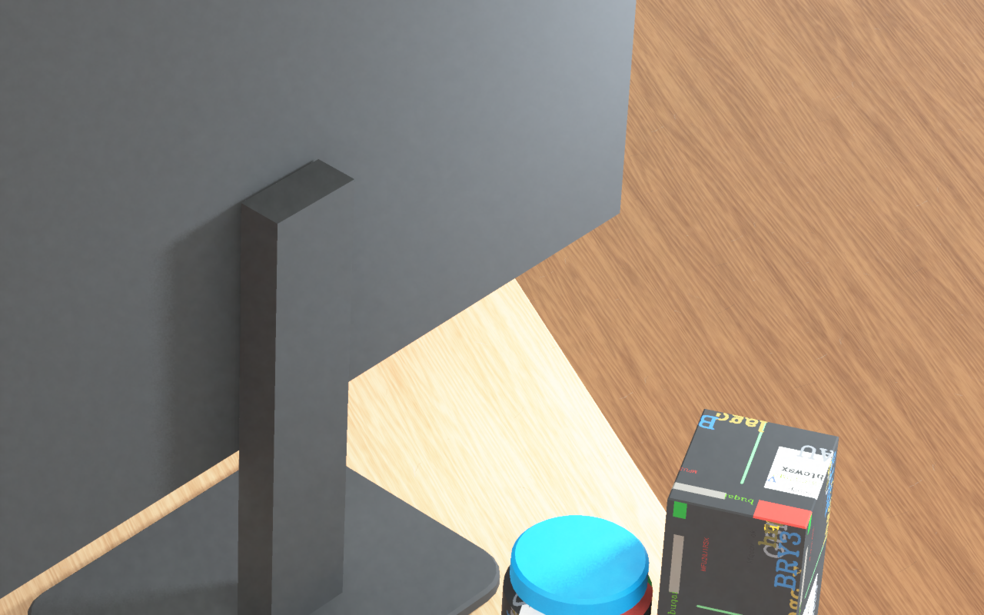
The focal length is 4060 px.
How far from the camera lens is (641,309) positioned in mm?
3888

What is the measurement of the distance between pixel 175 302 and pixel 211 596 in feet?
0.777

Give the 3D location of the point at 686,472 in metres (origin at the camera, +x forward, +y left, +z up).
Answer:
(1.973, -0.094, -0.080)

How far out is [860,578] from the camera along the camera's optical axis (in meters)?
3.579

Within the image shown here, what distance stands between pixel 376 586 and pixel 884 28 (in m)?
2.225

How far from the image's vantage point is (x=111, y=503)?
80.02 inches

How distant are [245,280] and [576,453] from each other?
341mm

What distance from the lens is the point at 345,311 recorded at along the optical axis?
2070 mm

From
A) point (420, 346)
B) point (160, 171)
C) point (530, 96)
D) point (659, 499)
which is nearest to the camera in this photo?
point (160, 171)

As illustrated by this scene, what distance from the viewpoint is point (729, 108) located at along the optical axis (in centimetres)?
417.8

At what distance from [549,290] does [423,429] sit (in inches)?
62.70

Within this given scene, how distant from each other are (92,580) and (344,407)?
0.184 metres

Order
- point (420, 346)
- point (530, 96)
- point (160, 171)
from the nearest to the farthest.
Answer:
point (160, 171) → point (530, 96) → point (420, 346)

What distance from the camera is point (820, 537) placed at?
201.3cm

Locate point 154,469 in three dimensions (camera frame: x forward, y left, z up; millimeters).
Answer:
(2048, 170, -82)

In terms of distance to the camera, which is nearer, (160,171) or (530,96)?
(160,171)

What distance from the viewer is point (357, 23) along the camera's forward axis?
201.6 centimetres

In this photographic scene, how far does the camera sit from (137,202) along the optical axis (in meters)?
1.942

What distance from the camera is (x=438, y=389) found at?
92.49 inches

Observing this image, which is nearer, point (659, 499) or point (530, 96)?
point (530, 96)

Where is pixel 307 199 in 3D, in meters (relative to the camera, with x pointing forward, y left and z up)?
(2.009, 0.091, 0.053)

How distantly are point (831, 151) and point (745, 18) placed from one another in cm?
25.7

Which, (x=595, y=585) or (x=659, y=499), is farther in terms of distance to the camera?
(x=659, y=499)
